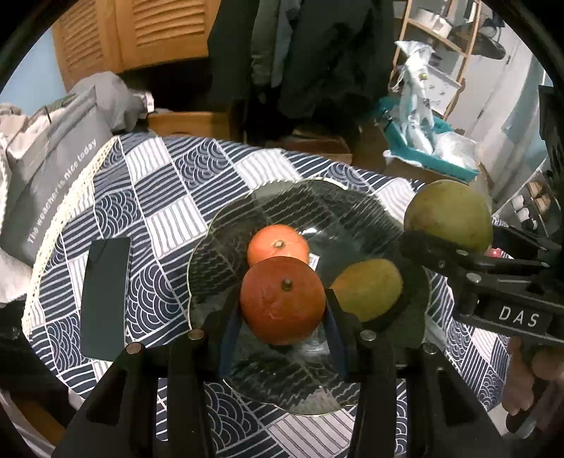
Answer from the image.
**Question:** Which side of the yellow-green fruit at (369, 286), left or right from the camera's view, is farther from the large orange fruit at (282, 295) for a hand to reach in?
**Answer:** right

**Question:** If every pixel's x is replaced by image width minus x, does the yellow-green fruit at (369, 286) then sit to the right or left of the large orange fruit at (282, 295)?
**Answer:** left

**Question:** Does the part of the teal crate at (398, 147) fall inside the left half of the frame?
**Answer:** no

